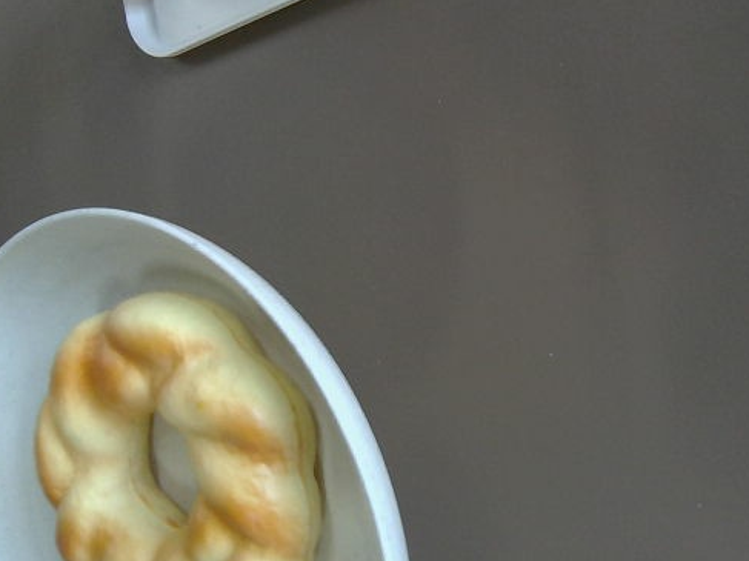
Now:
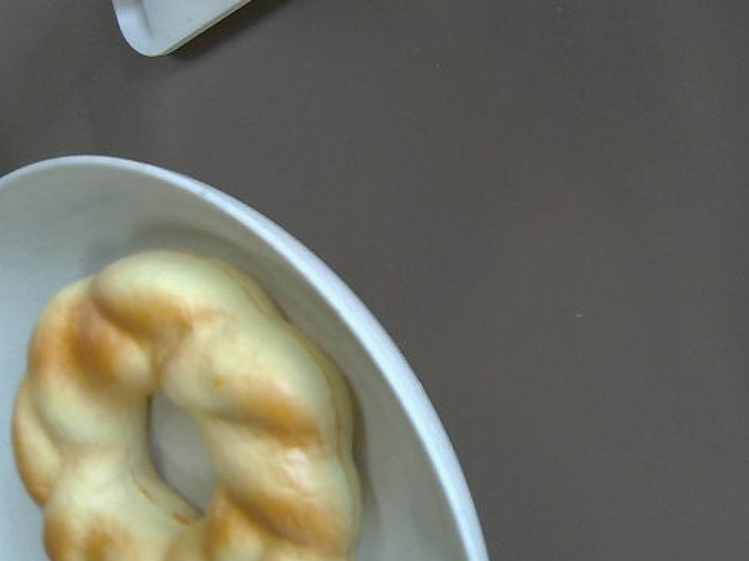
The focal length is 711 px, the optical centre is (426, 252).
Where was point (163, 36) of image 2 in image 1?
[170, 38]
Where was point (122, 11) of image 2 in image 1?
[131, 9]
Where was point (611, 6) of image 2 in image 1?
[609, 68]
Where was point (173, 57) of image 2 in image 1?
[178, 60]
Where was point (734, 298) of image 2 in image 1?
[697, 355]
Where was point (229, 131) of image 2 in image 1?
[226, 139]
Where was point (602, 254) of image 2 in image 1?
[577, 299]
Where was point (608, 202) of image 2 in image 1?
[588, 250]
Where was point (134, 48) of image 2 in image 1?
[140, 47]
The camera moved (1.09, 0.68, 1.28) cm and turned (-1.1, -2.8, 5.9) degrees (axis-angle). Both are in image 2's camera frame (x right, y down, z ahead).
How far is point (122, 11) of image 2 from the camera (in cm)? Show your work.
Same point in image 1: (131, 9)
Lens distortion: small
Corrected for the turn = (131, 9) rotated by (1.1, 2.8, -5.9) degrees = (146, 28)
Parallax in x = 146 − 122 = 24 px
Pixels from centre = 146 − 426 = -280 px
Depth = (focal length × move right − pixels from centre × move ahead) / parallax = (711 × 1.09 − (-280) × 1.28) / 24 = (774.99 − (-358.4)) / 24 = 1133.39 / 24 = 47.2 cm
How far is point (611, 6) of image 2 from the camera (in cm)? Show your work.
Same point in image 1: (609, 68)
Lens distortion: small
Corrected for the turn = (609, 68) rotated by (1.1, 2.8, -5.9) degrees = (626, 31)
Parallax in y = 31 − 6 = 25 px
Pixels from centre = 31 − 252 = -221 px
Depth = (focal length × move down − pixels from centre × move ahead) / parallax = (711 × 0.68 − (-221) × 1.28) / 25 = (483.48 − (-282.88)) / 25 = 766.36 / 25 = 30.7 cm
